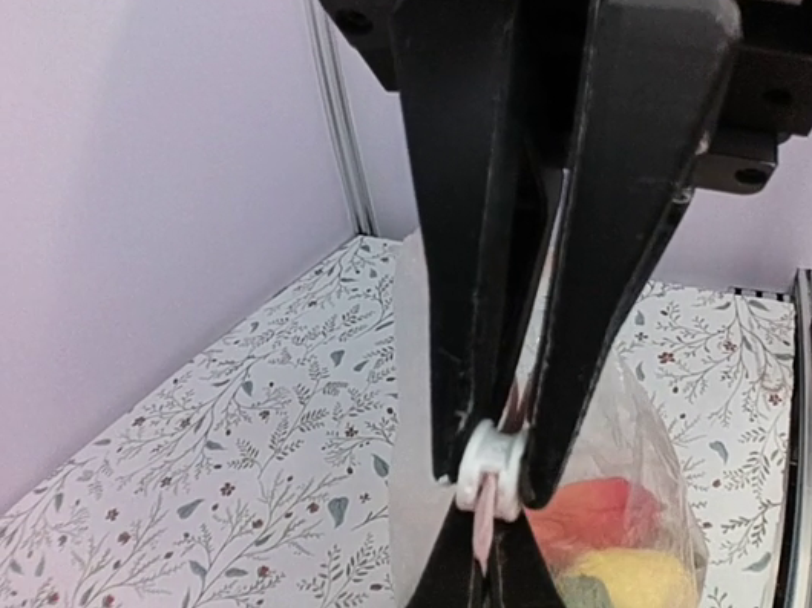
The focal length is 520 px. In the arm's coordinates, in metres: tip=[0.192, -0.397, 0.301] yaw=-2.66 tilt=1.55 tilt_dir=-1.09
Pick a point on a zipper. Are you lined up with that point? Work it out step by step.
Zipper: at (487, 521)
Going straight down, the gripper lands at: (485, 503)
Gap right in the image ≈ 0.002 m
Gap up in the image ≈ -0.014 m
Image right, in the arm's axes = (cos(yaw), sin(yaw)) = (cos(-2.66), sin(-2.66)) = (-0.886, -0.463)
Image up, in the arm's axes = (-sin(yaw), cos(yaw)) = (0.463, -0.886)
Move = gap right × image right + gap up × image up = 0.002 × (-0.886, -0.463) + (-0.014) × (0.463, -0.886) = (-0.008, 0.011) m
Goal = tip + move = (0.192, -0.397) + (-0.008, 0.011) = (0.184, -0.386) m
Length of the move = √((-0.008)² + 0.011²) = 0.014 m
Lined up (within 0.02 m)? 0.014 < 0.02, so yes
